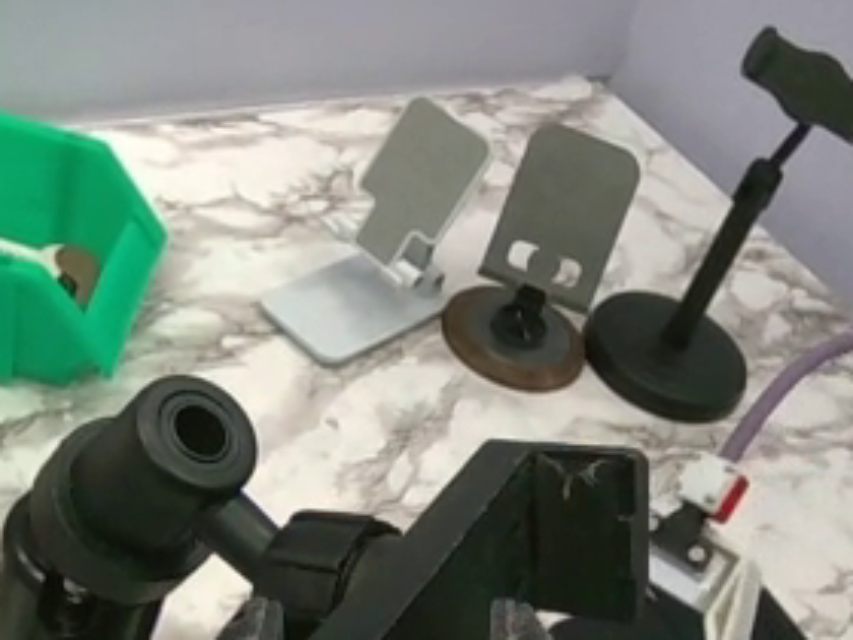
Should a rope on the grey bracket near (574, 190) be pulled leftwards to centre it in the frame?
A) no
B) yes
B)
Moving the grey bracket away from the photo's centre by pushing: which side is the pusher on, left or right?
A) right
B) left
B)
